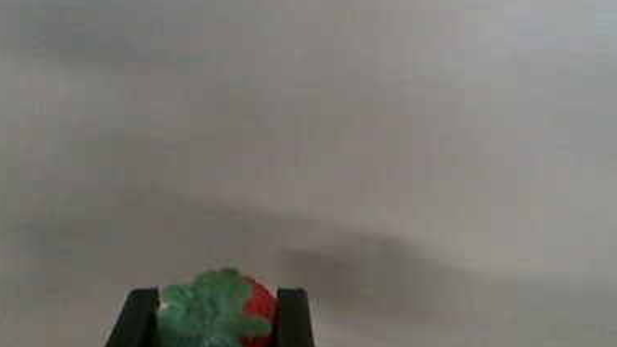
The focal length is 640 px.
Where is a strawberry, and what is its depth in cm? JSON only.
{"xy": [216, 321], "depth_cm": 13.2}
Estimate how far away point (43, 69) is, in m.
0.209
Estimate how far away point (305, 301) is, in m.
0.151
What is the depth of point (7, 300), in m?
0.227
